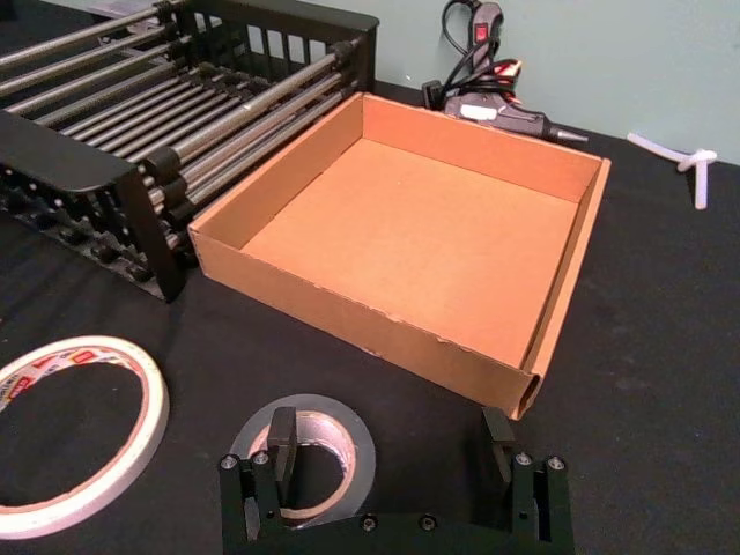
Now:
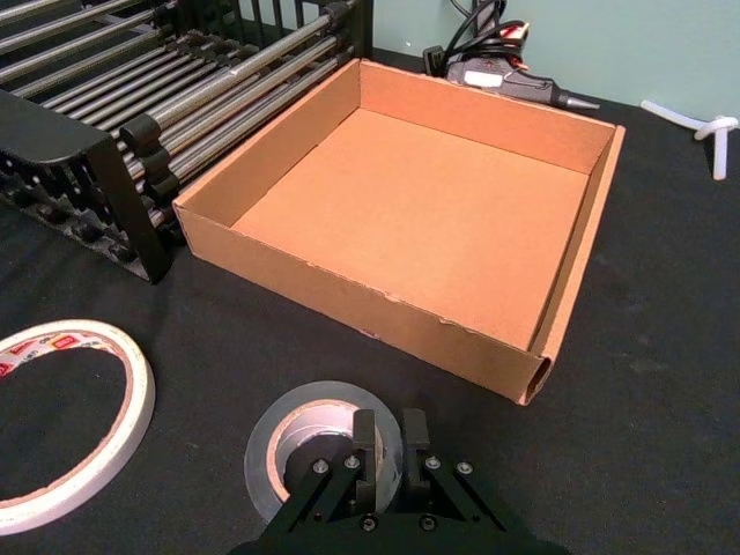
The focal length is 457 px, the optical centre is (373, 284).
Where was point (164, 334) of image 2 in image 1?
[177, 350]
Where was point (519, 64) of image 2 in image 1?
[512, 98]
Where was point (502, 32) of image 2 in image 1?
[496, 70]
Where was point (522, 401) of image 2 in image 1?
[514, 416]
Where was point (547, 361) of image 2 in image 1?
[537, 378]
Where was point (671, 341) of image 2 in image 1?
[654, 361]
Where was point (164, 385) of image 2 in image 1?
[177, 398]
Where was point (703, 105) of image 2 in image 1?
[685, 139]
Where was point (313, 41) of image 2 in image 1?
[320, 76]
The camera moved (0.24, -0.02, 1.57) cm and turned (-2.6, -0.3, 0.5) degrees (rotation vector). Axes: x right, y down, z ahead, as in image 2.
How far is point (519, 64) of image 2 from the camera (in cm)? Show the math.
In image 1: (512, 98)
Lens distortion: small
With the camera's turn undone = (512, 98) rotated by (2.6, 0.3, -0.5) degrees = (516, 72)
Disparity in y = 72 - 64 = 8 px, too small to triangulate
Depth ~ 36.7 cm
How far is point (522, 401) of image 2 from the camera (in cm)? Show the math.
In image 1: (514, 416)
Lens distortion: small
With the camera's turn undone = (514, 416) rotated by (2.6, 0.3, -0.5) degrees = (516, 393)
Disparity in y = 393 - 401 = -8 px, too small to triangulate
Depth ~ 20.7 cm
